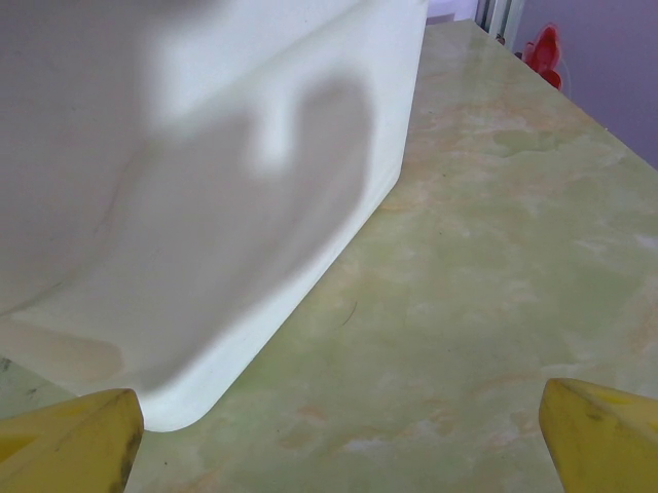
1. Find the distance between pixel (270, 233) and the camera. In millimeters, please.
about 133 mm
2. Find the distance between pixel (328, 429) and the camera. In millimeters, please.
about 152 mm
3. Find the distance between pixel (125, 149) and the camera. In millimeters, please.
about 73 mm
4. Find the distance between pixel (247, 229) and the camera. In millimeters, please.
about 119 mm
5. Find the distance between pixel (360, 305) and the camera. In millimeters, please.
about 188 mm
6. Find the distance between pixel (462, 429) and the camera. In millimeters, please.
about 148 mm
